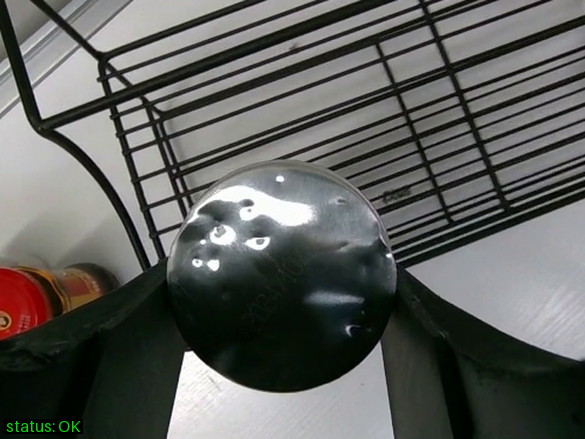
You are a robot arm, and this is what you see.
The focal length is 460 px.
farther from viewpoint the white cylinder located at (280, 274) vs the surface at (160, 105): The surface at (160, 105)
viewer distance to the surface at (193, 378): 422 mm
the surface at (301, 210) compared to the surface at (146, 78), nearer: The surface at (301, 210)
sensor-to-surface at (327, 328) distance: 111 mm
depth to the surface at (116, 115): 297 mm
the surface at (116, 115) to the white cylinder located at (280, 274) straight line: 232 mm
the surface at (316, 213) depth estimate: 109 mm
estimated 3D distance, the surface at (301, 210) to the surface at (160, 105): 369 mm
